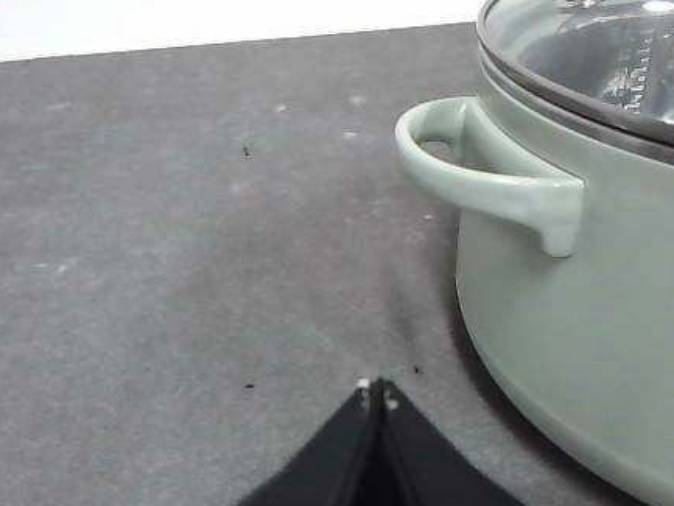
> Which is further off, pixel (154, 195) or pixel (337, 371)?
pixel (154, 195)
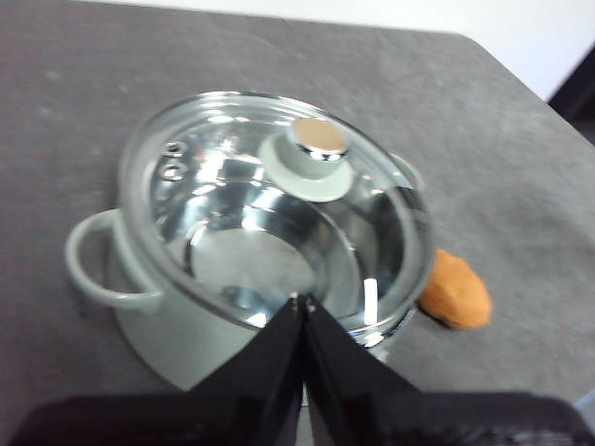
> Which is further off, pixel (34, 61) or pixel (446, 90)?
pixel (446, 90)
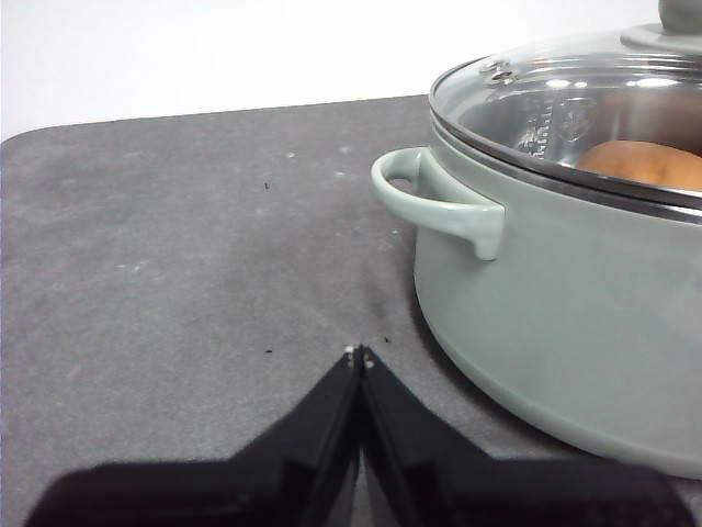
> Which is further off, pixel (98, 342) or pixel (396, 471)?
pixel (98, 342)
